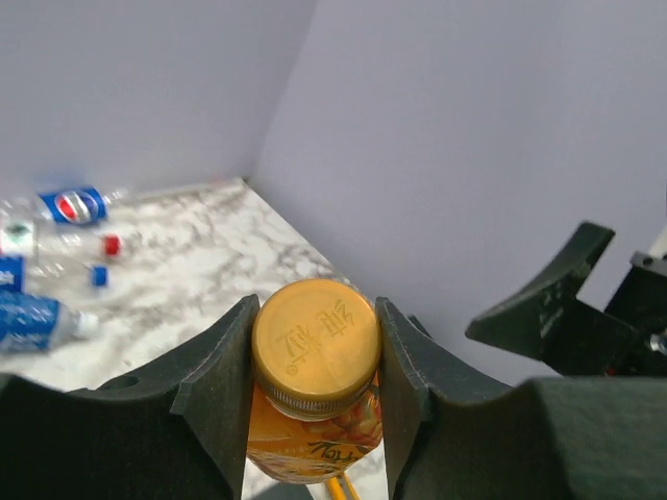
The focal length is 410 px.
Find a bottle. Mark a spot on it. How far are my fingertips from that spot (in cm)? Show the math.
Where the fingertips would meet: pixel (318, 307), depth ≈ 14.9 cm
Bottle: pixel (35, 323), depth ≈ 45.7 cm
Forward = object depth − fingertip depth = 45.7 − 14.9 = 30.8 cm
Right of the fingertips ≈ -33.4 cm
Down from the fingertips ≈ 5.9 cm
Straight-line distance = √(forward² + right² + down²) = √(30.8² + (-33.4)² + 5.9²) = 45.8 cm
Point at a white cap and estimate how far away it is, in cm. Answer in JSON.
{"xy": [89, 322], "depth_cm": 50.8}
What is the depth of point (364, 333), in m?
0.12
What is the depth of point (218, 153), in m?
0.86
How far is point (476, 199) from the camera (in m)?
0.71
